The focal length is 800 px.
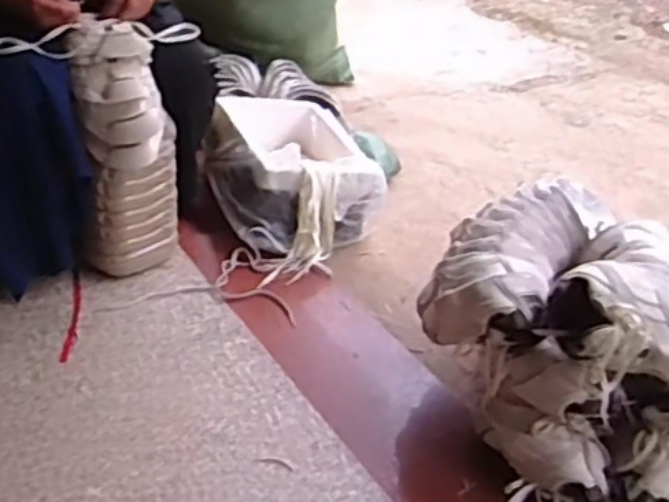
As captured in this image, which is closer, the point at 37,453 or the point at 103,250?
the point at 37,453

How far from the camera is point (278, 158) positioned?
1532mm

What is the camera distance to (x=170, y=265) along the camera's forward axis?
1526 mm

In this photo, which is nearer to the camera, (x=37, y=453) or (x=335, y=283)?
(x=37, y=453)

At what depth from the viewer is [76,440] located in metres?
1.148

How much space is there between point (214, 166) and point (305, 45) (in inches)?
30.77

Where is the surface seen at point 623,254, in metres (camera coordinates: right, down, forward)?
(0.409, 0.005, 1.140)

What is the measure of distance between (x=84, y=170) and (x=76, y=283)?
9.37 inches

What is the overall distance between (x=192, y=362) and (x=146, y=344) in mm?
92

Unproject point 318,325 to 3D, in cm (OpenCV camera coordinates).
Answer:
(-2.8, 13.2, 140.6)

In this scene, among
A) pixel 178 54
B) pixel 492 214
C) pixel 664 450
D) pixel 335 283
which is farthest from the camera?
pixel 335 283

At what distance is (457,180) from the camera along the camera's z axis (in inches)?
81.74

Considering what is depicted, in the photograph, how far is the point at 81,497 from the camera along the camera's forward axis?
107.4cm

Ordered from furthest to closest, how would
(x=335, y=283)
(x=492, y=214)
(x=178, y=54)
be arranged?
(x=335, y=283) > (x=178, y=54) > (x=492, y=214)

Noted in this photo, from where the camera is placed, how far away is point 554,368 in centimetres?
109.2

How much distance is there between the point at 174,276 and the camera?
4.908ft

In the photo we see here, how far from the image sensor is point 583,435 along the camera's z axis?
1125mm

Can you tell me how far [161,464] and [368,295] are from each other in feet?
1.832

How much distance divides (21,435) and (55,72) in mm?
563

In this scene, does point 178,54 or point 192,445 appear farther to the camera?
point 178,54

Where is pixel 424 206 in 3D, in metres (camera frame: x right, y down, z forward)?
(0.218, -0.108, 1.944)

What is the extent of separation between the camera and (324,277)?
1548 mm

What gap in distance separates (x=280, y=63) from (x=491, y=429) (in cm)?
129.8
